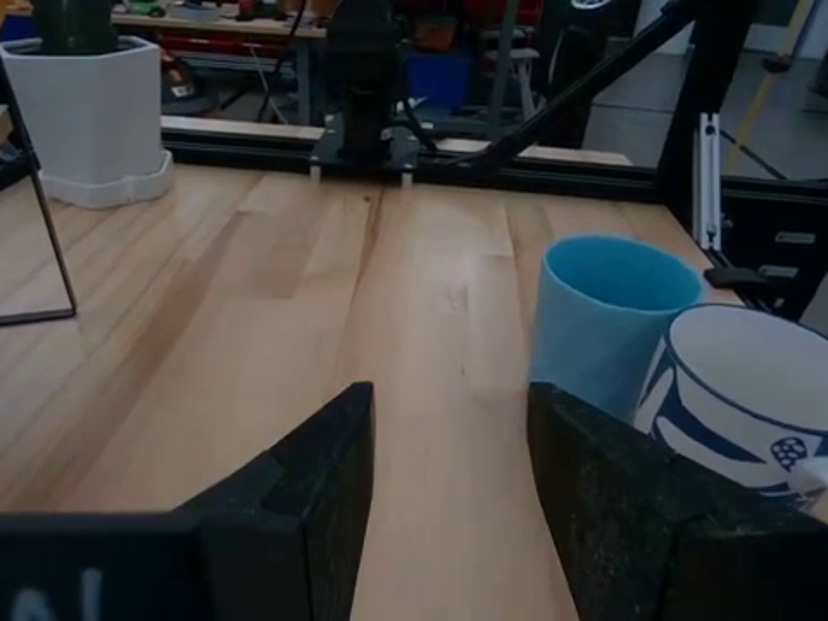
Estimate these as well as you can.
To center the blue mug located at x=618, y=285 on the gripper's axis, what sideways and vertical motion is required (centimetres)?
12.0 to the right; 4.6 down
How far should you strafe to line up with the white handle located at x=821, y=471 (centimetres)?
13.7 to the right
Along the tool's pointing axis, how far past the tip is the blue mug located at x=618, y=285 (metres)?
0.240
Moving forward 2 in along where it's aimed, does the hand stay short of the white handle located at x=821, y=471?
Yep.
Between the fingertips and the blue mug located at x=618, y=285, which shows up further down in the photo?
The fingertips.
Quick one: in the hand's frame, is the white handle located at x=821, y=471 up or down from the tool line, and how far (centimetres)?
6.4 down
